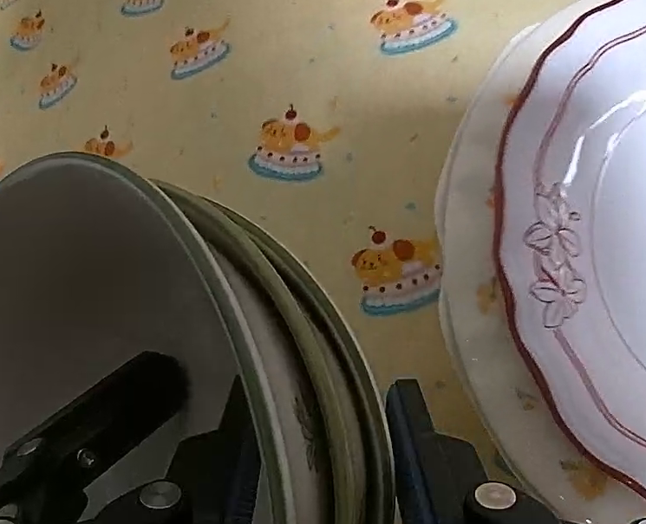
Q: Can you measure the spot at pixel (460, 78) to the larger cream plate at pixel (470, 203)?
A: About 82 millimeters.
Q: Give me the range from the camera to the larger cream plate at pixel (470, 203).
A: About 161 millimeters.
Q: I need to know which of the spot at pixel (460, 78) and the spot at pixel (30, 468) is farther from the camera.
A: The spot at pixel (460, 78).
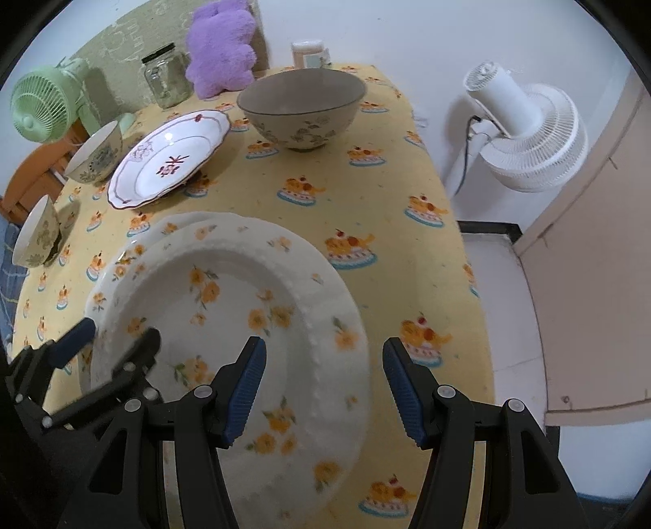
Q: Can you measure the spot at pixel (327, 71) to the spot at pixel (334, 251)?
A: About 214 millimeters.
Q: Give me the range from the camera to the spot at pixel (182, 315).
A: About 145 millimeters.
Q: I need to know which of the spot at pixel (482, 156) and the spot at pixel (334, 251) is farther from the camera.
A: The spot at pixel (482, 156).
